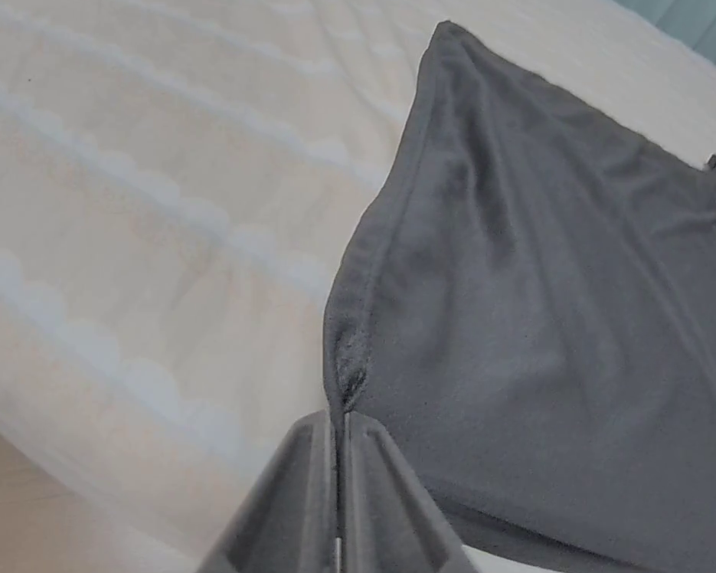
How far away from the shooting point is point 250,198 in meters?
0.190

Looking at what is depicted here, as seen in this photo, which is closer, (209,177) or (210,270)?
(210,270)

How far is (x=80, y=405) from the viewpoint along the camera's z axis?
13.3 centimetres

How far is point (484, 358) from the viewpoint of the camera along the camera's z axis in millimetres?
176

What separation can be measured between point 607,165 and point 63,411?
38.2cm

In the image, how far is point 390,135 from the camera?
0.785 ft

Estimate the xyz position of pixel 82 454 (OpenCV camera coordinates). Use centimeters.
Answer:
(-10.6, 7.0, 13.3)

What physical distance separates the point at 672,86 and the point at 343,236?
786 mm

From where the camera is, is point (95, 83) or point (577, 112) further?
point (577, 112)

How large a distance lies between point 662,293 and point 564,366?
0.382 feet

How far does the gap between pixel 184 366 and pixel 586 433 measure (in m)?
0.181

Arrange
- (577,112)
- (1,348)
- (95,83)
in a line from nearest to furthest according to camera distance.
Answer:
(1,348) → (95,83) → (577,112)

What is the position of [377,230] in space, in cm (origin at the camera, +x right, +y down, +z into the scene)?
(1.0, -2.6, 18.8)

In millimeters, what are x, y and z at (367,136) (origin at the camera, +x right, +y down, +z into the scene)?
(7, -92, 234)

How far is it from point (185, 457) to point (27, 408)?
74mm

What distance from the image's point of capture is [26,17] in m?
0.207

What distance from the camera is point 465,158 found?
23.5 cm

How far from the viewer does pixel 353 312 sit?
16.6 cm

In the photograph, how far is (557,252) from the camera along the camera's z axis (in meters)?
0.218

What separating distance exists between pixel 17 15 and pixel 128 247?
0.265 meters

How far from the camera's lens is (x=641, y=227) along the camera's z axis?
0.845ft

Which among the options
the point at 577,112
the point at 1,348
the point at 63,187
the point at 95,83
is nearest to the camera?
the point at 1,348

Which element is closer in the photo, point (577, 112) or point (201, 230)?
point (201, 230)
